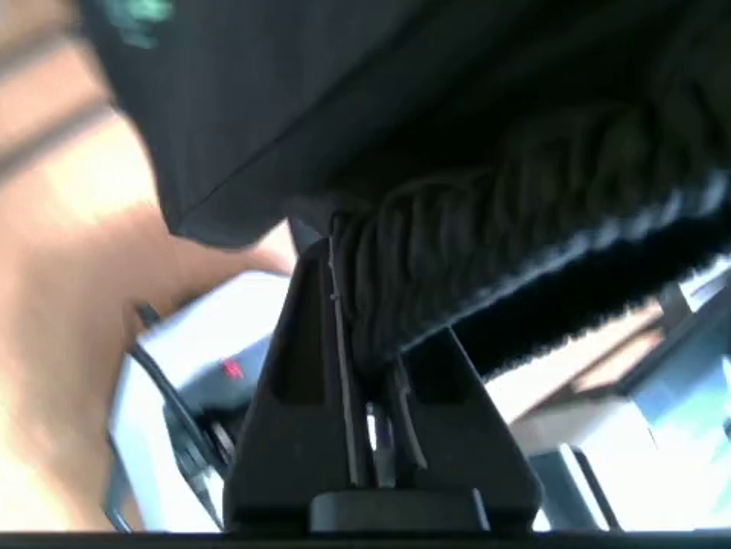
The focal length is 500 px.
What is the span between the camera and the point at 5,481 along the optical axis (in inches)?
35.69

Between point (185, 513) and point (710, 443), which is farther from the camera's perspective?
point (185, 513)

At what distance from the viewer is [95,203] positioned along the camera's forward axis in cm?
97.2

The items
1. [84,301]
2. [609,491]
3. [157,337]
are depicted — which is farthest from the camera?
[84,301]

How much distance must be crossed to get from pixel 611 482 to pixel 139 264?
3.071ft

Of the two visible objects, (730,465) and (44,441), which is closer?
(730,465)

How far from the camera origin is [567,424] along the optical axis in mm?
341

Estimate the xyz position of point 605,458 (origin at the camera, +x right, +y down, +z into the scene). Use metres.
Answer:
(0.152, 0.117, 0.332)

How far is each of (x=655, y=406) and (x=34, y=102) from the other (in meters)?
1.109

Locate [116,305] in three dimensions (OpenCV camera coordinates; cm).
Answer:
(-51.8, 6.5, 98.9)

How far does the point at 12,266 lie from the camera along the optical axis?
91.1 centimetres

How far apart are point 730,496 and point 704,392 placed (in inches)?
3.19

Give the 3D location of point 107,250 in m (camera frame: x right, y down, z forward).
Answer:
(-0.534, -0.049, 0.982)

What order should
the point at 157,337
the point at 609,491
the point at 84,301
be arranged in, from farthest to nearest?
the point at 84,301 → the point at 157,337 → the point at 609,491

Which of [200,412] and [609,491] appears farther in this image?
[200,412]

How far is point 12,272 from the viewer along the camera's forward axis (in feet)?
2.989

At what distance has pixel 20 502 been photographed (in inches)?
36.13

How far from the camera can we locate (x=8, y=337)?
90.9 centimetres

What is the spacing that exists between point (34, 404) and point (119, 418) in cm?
29.3

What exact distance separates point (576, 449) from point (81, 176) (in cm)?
100.1

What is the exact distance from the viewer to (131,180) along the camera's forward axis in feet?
3.282

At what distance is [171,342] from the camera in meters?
0.828

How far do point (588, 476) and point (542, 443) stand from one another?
32mm
